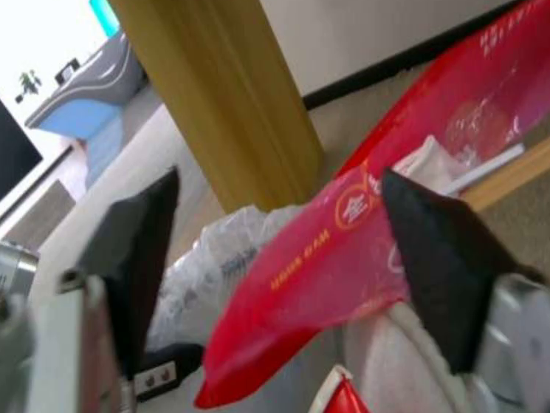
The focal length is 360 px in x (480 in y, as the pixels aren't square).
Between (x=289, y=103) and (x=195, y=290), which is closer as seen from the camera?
(x=195, y=290)

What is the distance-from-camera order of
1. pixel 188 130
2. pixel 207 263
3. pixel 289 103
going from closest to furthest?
1. pixel 207 263
2. pixel 188 130
3. pixel 289 103

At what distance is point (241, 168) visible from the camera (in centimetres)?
80.5

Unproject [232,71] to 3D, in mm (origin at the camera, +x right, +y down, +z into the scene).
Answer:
(-98, -234, 819)

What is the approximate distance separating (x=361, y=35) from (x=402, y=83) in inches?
6.73

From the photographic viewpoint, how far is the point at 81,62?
168.49 inches

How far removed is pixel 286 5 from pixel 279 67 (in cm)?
31.2

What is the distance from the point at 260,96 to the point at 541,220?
58.7 centimetres

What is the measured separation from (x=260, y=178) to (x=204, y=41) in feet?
0.863

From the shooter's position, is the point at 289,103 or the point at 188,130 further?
the point at 289,103

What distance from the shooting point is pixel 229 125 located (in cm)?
79.1

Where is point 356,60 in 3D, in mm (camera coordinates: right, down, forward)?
(262, -355, 1167)

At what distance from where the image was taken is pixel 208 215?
1.330m

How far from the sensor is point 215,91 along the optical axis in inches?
30.28

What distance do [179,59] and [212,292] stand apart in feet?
1.916

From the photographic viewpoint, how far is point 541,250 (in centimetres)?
54.0

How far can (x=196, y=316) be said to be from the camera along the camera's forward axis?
0.208m

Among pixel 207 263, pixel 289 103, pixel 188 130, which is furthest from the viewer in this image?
pixel 289 103

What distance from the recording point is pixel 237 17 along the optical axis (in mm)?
848

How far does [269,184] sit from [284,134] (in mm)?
125

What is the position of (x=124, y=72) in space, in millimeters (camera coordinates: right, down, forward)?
(-1919, -1285, 4430)

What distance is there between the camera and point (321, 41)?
1.186 m

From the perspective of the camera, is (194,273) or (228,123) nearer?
(194,273)
